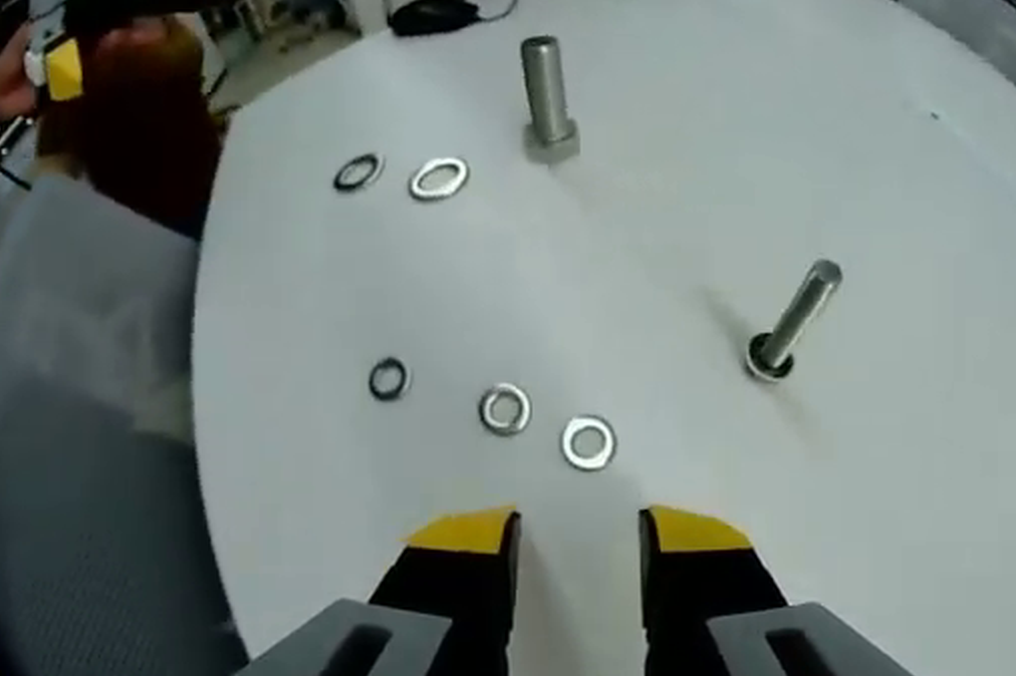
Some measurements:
If the small washer at (x=581, y=426) were packed so it is in the same image column as the large bolt at (x=770, y=358), would that mean pushing it right?
yes
Which word wrongly describes where the small washer at (x=581, y=426) is relative to the large bolt at (x=770, y=358), left or right?
right
